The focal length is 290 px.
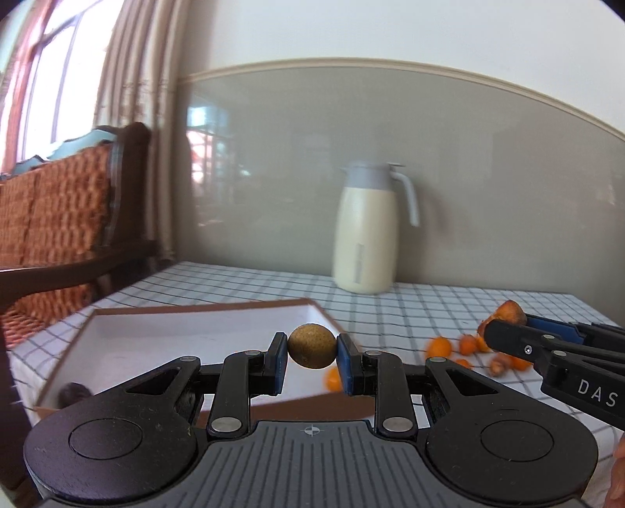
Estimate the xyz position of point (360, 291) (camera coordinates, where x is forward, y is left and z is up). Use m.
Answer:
(0.602, -0.100, -0.044)

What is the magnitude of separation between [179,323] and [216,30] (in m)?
0.883

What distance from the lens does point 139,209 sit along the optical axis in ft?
2.341

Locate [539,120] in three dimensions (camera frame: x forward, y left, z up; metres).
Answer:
(0.549, -0.634, 0.419)

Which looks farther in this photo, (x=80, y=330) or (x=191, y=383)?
(x=80, y=330)

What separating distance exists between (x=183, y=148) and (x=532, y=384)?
95.9cm

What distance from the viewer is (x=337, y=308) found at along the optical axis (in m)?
0.533

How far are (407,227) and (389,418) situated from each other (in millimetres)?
681

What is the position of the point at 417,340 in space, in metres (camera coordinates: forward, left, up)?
(0.417, -0.160, -0.107)

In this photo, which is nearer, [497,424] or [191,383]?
[497,424]

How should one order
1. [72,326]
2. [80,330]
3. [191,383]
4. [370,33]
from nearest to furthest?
[191,383] → [80,330] → [72,326] → [370,33]

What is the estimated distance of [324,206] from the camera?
719mm

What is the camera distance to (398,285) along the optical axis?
68.1cm

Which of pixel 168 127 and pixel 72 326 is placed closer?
pixel 72 326

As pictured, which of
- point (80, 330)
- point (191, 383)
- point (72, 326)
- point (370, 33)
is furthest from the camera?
point (370, 33)

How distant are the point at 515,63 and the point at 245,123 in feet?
2.653

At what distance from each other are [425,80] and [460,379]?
2.534ft

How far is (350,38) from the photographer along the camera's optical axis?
603 mm

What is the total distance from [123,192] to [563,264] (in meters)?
1.249

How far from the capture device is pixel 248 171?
73.0cm

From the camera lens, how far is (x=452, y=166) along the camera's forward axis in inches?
25.10

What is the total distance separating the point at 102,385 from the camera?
25.0cm

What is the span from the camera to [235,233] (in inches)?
30.53
